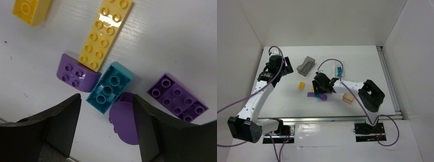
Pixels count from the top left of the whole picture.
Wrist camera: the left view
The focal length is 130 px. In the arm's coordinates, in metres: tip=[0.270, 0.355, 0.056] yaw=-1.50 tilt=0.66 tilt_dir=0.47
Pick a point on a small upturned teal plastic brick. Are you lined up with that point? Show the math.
Small upturned teal plastic brick: at (108, 88)
Going straight down, the gripper lands at: (111, 91)
Error right in the picture ≈ -0.005 m
Error up in the picture ≈ 0.001 m
Picture right, in the arm's axes = (cos(yaw), sin(yaw)) = (cos(-1.50), sin(-1.50)) = (0.071, -0.997)
Picture up, in the arm's axes = (-sin(yaw), cos(yaw)) = (0.997, 0.071)
Move = error right * picture right + error up * picture up = -0.005 * (0.071, -0.997) + 0.001 * (0.997, 0.071) = (0.001, 0.005) m
Goal = tip + move = (0.270, 0.355) + (0.001, 0.005) = (0.271, 0.360) m
Length of the move = sqrt(0.001^2 + 0.005^2) = 0.005 m
Lined up (within 0.02 m)? 0.005 < 0.02, so yes
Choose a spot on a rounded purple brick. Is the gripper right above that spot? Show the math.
Rounded purple brick: at (124, 119)
Going straight down, the gripper lands at: (111, 91)
Error right in the picture ≈ 0.020 m
Error up in the picture ≈ -0.032 m
Picture right, in the arm's axes = (cos(yaw), sin(yaw)) = (cos(-1.50), sin(-1.50)) = (0.071, -0.997)
Picture up, in the arm's axes = (-sin(yaw), cos(yaw)) = (0.997, 0.071)
Move = error right * picture right + error up * picture up = 0.020 * (0.071, -0.997) + (-0.032) * (0.997, 0.071) = (-0.030, -0.022) m
Goal = tip + move = (0.270, 0.355) + (-0.030, -0.022) = (0.240, 0.333) m
Length of the move = sqrt((-0.030)^2 + (-0.022)^2) = 0.037 m
Lined up (within 0.02 m)? 0.037 >= 0.02, so no
